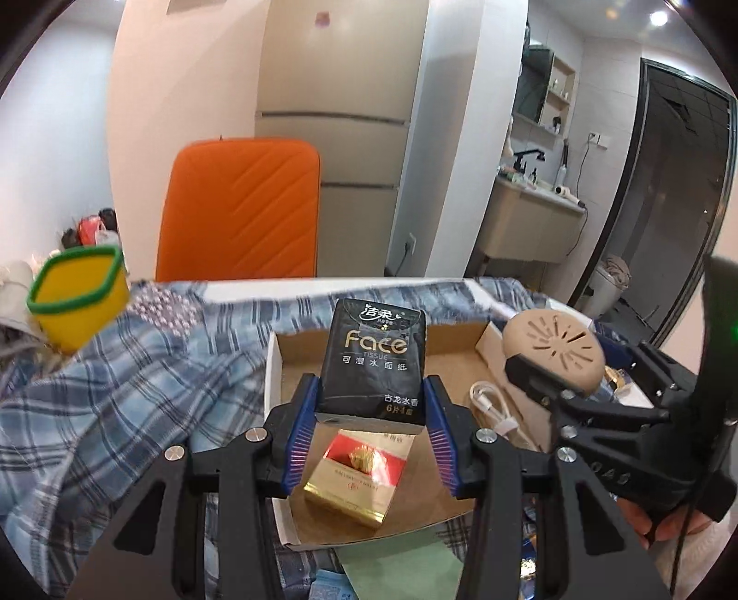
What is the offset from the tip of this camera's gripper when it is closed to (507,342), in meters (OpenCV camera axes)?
(0.089, -0.013, 0.034)

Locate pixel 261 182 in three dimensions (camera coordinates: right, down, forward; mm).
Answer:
(-198, -235, 465)

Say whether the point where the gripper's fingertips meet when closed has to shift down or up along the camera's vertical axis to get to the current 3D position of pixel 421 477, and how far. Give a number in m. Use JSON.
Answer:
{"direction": "down", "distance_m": 0.100}

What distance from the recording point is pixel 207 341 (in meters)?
0.27

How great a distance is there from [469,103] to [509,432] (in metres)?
1.17

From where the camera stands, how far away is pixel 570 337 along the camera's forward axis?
0.500 feet

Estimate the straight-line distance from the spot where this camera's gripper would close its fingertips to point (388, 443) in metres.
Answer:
0.09

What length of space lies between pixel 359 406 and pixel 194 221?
0.57 metres

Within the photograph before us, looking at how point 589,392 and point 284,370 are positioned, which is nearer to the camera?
point 589,392

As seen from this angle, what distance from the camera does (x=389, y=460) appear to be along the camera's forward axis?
18.0cm

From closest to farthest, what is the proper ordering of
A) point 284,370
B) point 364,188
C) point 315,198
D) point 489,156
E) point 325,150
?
point 284,370 < point 315,198 < point 325,150 < point 364,188 < point 489,156

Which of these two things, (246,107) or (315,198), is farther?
(246,107)

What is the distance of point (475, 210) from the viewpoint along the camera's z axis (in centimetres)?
118.4

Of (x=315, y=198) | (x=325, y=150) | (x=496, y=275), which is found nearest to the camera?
(x=315, y=198)

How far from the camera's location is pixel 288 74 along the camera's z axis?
0.62 metres

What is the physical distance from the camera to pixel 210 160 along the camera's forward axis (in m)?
0.44

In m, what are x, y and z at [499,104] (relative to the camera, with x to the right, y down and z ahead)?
(0.556, -0.863, 0.871)

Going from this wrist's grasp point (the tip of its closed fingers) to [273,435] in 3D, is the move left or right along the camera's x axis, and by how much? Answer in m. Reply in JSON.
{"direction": "left", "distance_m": 0.026}

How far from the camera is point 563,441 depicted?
0.09m

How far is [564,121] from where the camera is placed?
1299 millimetres

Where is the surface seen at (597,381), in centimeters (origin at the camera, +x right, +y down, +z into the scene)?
(13.8, 4.4, 12.4)

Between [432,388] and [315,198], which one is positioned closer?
[432,388]

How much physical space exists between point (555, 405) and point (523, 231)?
1480mm

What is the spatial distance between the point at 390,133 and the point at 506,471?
3.285ft

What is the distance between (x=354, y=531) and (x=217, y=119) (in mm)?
1524

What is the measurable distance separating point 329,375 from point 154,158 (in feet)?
5.24

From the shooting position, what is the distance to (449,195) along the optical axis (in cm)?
111.0
